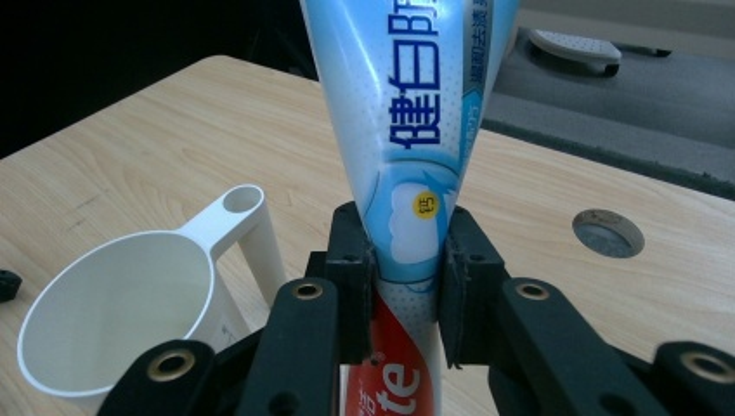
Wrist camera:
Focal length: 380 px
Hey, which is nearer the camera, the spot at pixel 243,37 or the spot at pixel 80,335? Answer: the spot at pixel 80,335
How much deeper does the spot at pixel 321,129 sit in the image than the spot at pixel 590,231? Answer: ~11.3 cm
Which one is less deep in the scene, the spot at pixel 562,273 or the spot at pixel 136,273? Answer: the spot at pixel 136,273
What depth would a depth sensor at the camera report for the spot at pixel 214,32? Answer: ~136.5 cm
